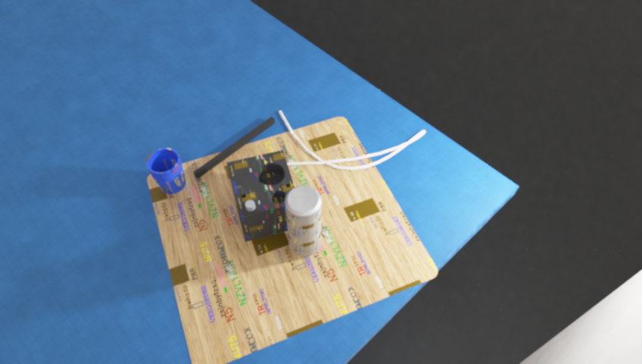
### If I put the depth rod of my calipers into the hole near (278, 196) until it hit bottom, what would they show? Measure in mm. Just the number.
17

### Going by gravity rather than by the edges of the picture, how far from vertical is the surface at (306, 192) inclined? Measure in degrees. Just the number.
90

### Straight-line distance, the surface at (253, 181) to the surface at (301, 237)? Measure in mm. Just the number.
126

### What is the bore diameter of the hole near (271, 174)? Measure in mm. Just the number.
46

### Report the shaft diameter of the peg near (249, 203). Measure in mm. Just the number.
15

